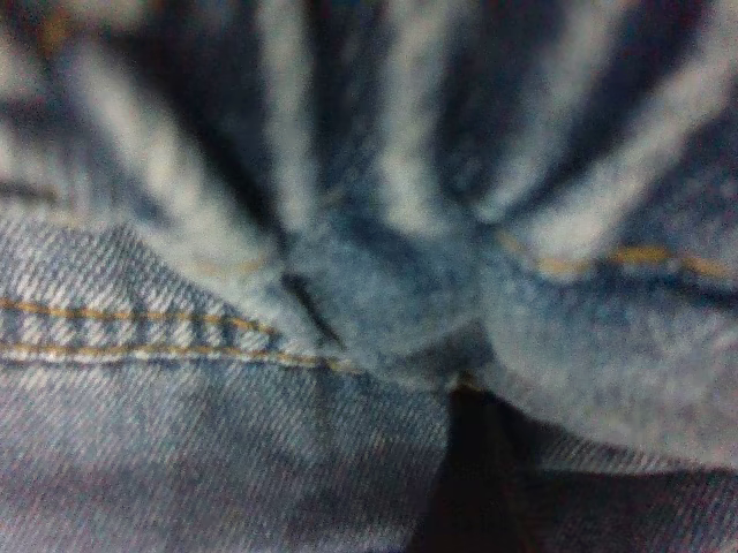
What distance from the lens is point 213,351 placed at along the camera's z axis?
107mm

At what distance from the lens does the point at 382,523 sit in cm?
11.4

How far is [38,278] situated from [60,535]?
42 mm

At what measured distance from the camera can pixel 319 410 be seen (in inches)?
4.28

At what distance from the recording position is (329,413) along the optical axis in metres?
0.109

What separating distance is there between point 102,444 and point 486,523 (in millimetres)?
61

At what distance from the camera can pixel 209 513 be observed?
113 mm

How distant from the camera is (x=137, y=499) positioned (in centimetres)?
11.2

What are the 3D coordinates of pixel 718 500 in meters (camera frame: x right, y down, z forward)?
(0.050, 0.031, 0.103)

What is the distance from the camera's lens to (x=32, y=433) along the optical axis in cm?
10.8

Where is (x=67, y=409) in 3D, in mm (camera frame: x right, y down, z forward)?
(-46, 19, 107)

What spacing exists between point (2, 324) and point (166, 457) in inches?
1.22

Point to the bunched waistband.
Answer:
(381,219)

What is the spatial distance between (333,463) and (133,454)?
31 mm

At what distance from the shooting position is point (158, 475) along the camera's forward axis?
4.37 inches
